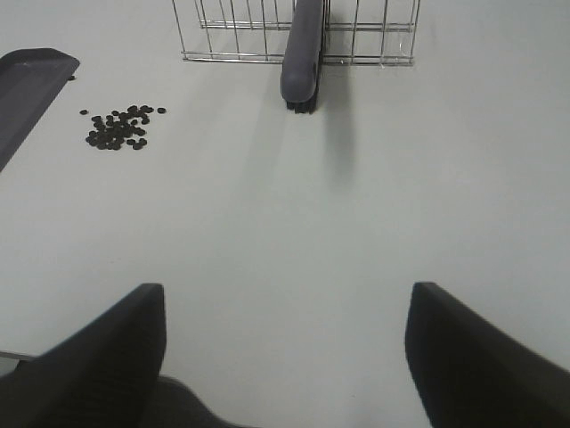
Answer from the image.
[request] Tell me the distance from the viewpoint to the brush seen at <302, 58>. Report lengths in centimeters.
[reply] Roughly 35.4 centimeters from the viewpoint.
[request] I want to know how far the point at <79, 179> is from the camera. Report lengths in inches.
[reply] 18.5 inches from the camera.
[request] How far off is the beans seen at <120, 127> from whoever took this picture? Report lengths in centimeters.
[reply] It's roughly 51.8 centimeters from the lens.
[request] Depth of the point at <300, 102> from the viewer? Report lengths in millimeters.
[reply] I'd say 349 millimeters.
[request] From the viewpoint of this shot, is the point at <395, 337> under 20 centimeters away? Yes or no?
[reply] No
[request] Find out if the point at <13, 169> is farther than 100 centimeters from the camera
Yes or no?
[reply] No
